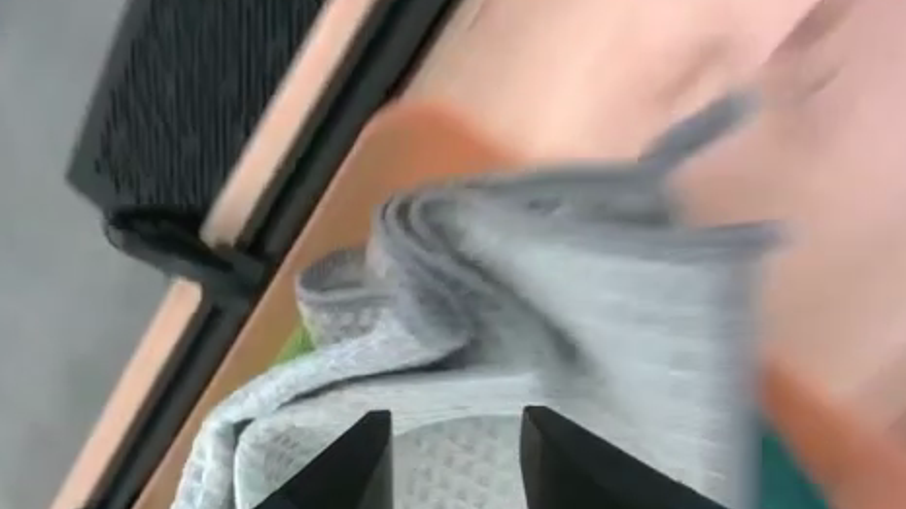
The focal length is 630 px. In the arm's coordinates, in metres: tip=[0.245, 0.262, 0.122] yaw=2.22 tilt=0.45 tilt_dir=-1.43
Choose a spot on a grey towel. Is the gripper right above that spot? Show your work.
Grey towel: pixel (547, 340)
Spot straight below the gripper: (519, 374)
Gap right in the picture ≈ 0.007 m
Gap up in the picture ≈ 0.010 m
Picture right, in the arm's axes = (cos(yaw), sin(yaw)) = (cos(2.22), sin(2.22)) = (-0.605, 0.797)
Picture up, in the arm's axes = (-sin(yaw), cos(yaw)) = (-0.797, -0.605)
Move = gap right × picture right + gap up × picture up = 0.007 × (-0.605, 0.797) + 0.010 × (-0.797, -0.605) = (-0.012, 0.000) m
Goal = tip + move = (0.245, 0.262) + (-0.012, 0.000) = (0.233, 0.262) m
Length of the move = √((-0.012)² + 0.000²) = 0.012 m
Lined up (within 0.02 m)? 0.012 < 0.02, so yes
